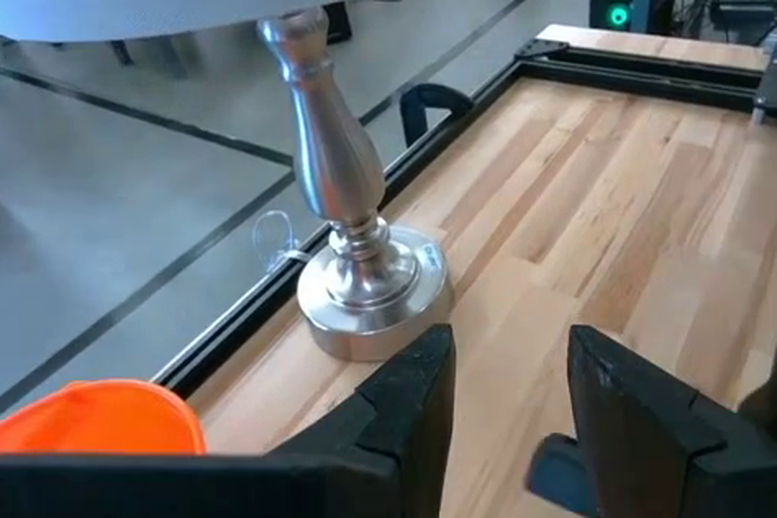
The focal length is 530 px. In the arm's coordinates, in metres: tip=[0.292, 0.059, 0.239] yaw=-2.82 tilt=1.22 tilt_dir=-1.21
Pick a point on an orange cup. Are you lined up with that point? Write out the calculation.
Orange cup: at (113, 417)
Where the gripper would land if it went straight down: below the picture
Offset right in the picture ≈ -0.227 m
Offset up in the picture ≈ 0.097 m
Picture right, in the arm's axes = (cos(yaw), sin(yaw)) = (cos(-2.82), sin(-2.82)) = (-0.949, -0.316)
Picture up, in the arm's axes = (-sin(yaw), cos(yaw)) = (0.316, -0.949)
Move = offset right × picture right + offset up × picture up = -0.227 × (-0.949, -0.316) + 0.097 × (0.316, -0.949) = (0.246, -0.020) m
New position = tip + move = (0.292, 0.059) + (0.246, -0.020) = (0.538, 0.039) m
Distance to move = √(0.246² + (-0.020)²) = 0.247 m
Lined up (within 0.02 m)? 0.247 ≥ 0.02, so no
